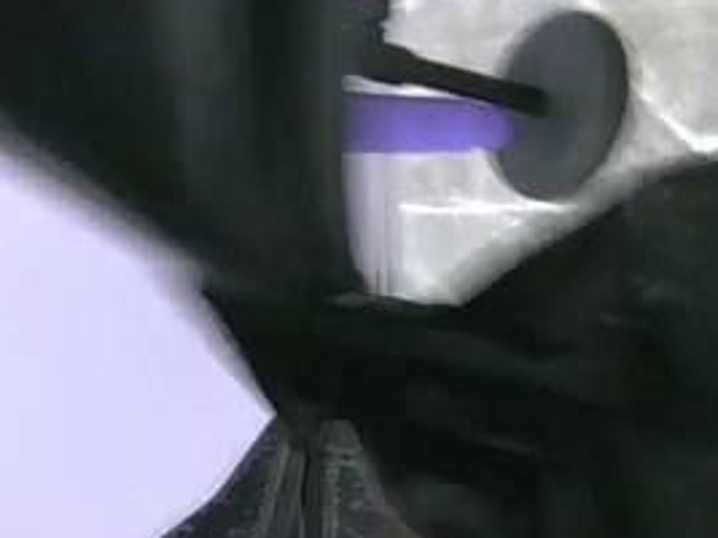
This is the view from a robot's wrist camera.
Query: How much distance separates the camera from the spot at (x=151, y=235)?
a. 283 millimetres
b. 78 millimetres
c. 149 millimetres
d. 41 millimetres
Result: c.
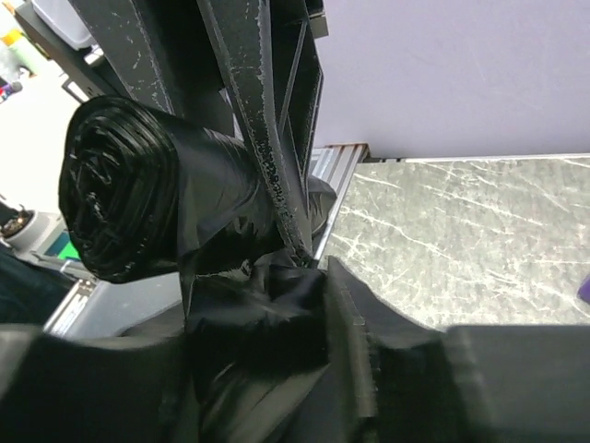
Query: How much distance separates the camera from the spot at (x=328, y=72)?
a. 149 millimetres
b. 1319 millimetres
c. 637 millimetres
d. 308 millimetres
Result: c.
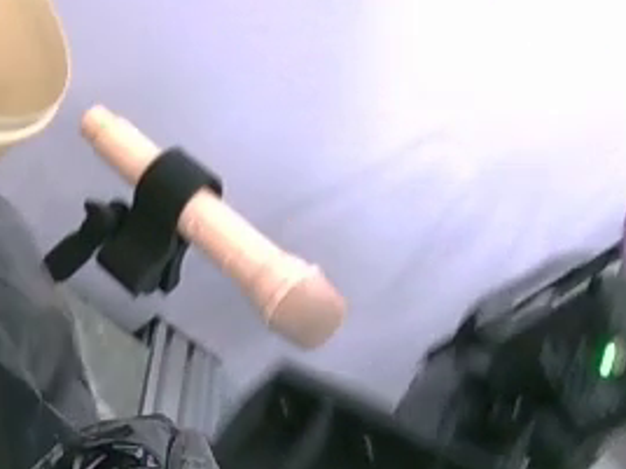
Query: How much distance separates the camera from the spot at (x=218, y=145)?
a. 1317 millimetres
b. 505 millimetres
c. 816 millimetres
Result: c.
